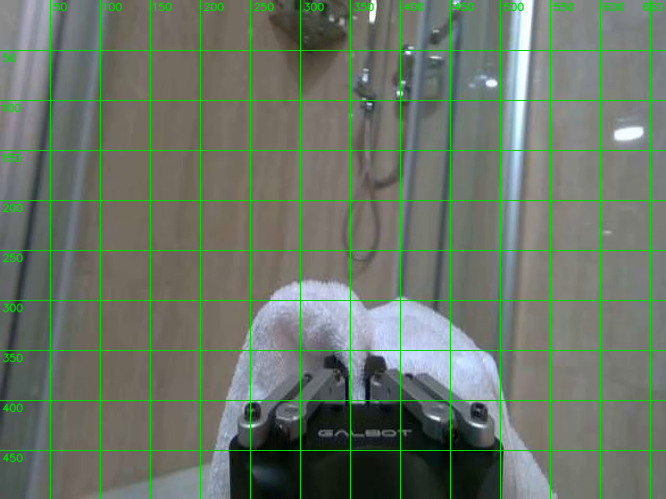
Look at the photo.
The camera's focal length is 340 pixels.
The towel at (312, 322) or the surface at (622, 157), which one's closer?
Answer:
The towel at (312, 322).
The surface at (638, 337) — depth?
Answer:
63.2 cm.
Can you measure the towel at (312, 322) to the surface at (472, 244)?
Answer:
62.6 cm.
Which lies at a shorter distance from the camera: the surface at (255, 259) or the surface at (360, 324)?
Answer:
The surface at (360, 324).
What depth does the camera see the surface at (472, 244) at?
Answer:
75.1 cm.
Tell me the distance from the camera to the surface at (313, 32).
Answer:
114.3 cm.
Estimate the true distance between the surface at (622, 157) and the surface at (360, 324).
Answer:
74.5 cm.
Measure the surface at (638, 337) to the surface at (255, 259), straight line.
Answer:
93.5 cm.
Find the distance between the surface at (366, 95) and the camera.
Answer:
103.7 cm.
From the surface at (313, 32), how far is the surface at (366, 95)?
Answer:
28.4 cm.
